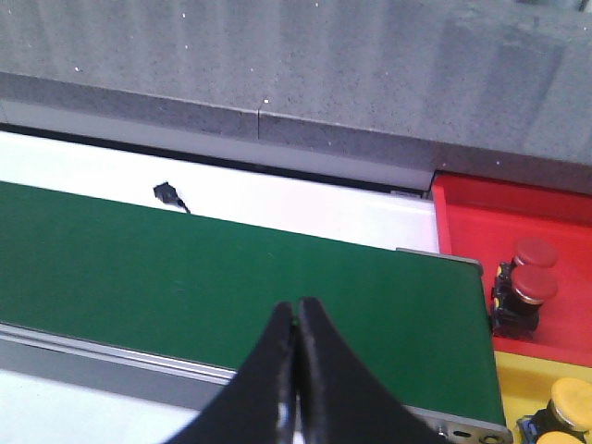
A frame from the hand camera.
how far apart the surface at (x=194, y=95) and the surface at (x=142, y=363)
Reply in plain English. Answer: The surface at (x=142, y=363) lies at a distance from the surface at (x=194, y=95) of about 34.1 centimeters.
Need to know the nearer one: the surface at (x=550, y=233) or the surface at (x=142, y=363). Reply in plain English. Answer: Between the surface at (x=550, y=233) and the surface at (x=142, y=363), the one that comes first in depth is the surface at (x=142, y=363).
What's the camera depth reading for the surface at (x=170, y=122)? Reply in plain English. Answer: The surface at (x=170, y=122) is at a depth of 57.8 centimeters.
